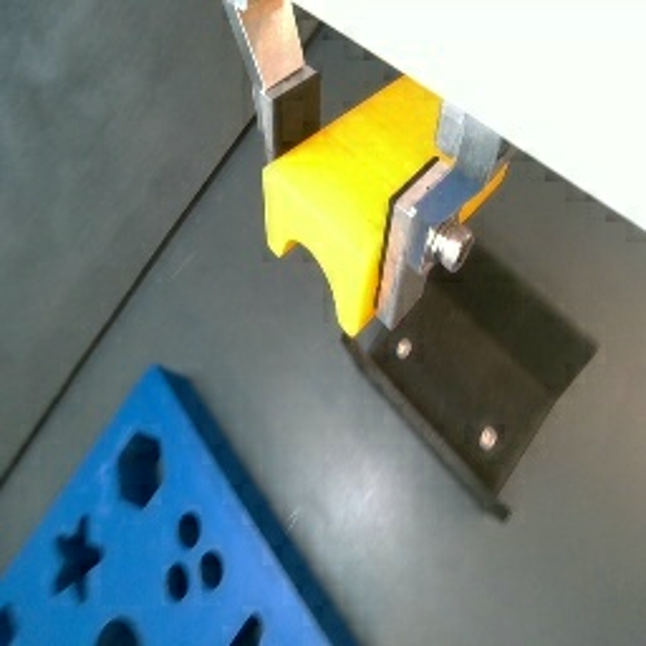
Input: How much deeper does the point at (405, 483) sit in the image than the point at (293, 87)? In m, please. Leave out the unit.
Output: 0.157
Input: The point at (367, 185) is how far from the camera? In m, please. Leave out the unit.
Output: 0.130
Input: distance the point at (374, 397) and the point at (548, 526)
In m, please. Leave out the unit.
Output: 0.134
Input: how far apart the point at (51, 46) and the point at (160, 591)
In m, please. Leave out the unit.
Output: 0.334
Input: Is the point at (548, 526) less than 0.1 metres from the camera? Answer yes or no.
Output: no
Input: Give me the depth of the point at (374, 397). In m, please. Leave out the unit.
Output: 0.311
